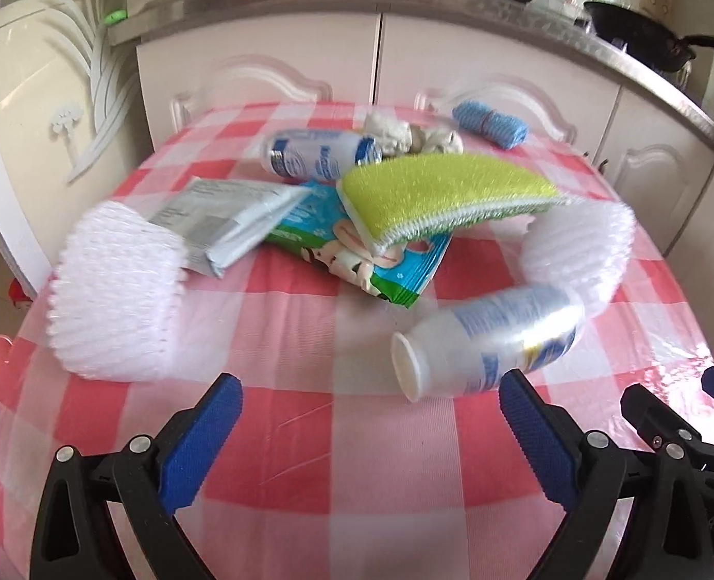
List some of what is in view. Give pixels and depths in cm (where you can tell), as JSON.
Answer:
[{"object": "checked worktop", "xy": [320, 460], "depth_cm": 11.9}, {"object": "black pan", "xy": [645, 38]}]

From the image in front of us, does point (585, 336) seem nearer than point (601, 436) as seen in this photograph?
No

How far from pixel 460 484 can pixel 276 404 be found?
0.293ft

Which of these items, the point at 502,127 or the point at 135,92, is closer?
the point at 502,127

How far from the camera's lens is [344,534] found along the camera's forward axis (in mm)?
98

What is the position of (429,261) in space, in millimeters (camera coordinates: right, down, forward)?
(42, -16, 180)

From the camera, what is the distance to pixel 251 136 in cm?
32.2

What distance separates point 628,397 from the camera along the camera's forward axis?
102mm

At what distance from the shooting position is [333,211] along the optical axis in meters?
0.200

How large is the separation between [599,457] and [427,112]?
0.458 m

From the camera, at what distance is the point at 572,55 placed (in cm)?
29.2

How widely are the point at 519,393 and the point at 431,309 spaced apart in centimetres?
8.4

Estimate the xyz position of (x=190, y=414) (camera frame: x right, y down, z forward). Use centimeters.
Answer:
(-5.2, 3.8, 8.3)

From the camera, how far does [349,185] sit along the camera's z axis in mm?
188

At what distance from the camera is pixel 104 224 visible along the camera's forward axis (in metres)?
0.116

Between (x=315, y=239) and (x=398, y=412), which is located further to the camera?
(x=315, y=239)

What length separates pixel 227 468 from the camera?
4.46 inches

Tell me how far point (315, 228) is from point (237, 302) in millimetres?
62
